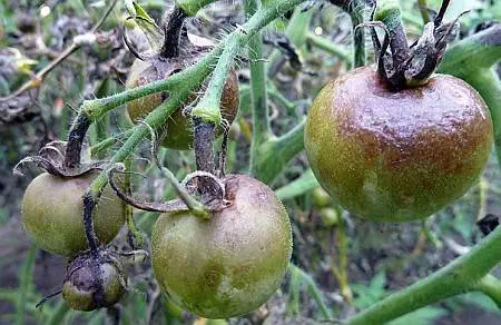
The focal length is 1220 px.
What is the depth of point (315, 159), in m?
0.374
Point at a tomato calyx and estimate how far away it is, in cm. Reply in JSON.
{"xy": [179, 203], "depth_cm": 36.6}
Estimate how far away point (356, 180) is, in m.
0.364
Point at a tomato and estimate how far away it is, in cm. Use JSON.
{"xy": [396, 145], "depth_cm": 35.7}
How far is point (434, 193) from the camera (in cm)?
36.4
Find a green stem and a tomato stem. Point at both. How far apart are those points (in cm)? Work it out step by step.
Green stem: at (217, 85), depth ≈ 36.5 cm
Tomato stem: at (90, 224), depth ≈ 38.2 cm
Offset in the image plane ≈ 5.9 cm
Depth offset = 38.2 - 36.5 = 1.7 cm
Total distance = √(offset in the image plane² + depth offset²) = √(5.9² + 1.7²) = 6.1 cm
